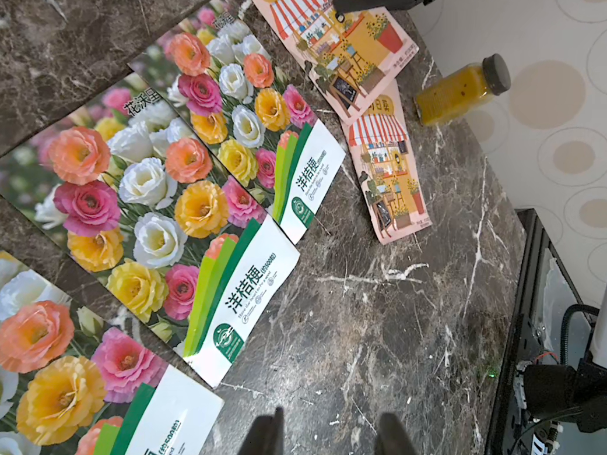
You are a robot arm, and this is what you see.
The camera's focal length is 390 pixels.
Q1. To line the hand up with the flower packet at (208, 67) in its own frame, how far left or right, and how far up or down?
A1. It's 3.5in to the left and 1.7in up.

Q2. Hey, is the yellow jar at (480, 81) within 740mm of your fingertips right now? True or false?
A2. True.

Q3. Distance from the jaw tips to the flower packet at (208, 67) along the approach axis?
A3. About 10.0in, forward only.

